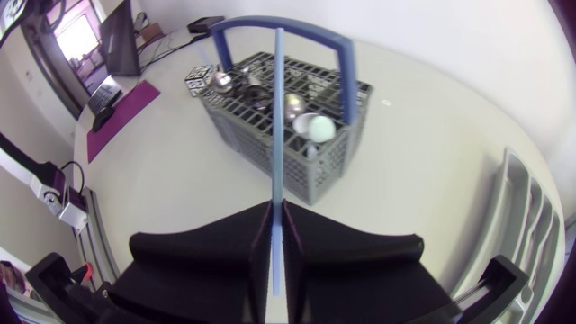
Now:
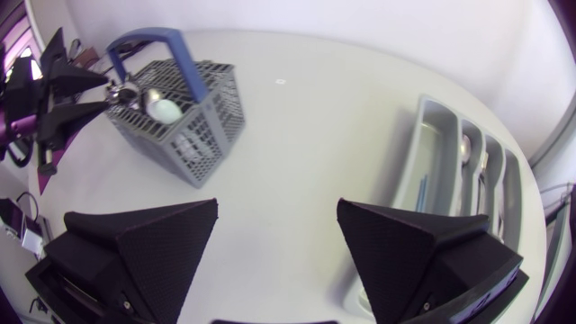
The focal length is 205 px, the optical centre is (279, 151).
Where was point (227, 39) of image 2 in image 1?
hidden
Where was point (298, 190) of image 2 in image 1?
[406, 224]
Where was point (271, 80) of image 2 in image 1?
[379, 100]
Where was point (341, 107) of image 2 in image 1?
[443, 145]
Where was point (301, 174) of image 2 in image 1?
[409, 208]
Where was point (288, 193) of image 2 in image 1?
[397, 226]
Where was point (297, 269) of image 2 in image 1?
hidden
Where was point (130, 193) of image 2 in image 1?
[216, 193]
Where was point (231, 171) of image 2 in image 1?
[345, 193]
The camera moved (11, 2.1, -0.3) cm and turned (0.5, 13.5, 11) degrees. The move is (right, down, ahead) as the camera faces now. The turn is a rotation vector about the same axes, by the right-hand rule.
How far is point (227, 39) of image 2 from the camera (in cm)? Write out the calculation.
Match in image 1: hidden, so can't triangulate
Depth by eye: about 60.6 cm
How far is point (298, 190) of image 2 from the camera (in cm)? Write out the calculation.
Match in image 1: (406, 224)
Lens distortion: too large to triangulate
Depth by eye: about 27.5 cm
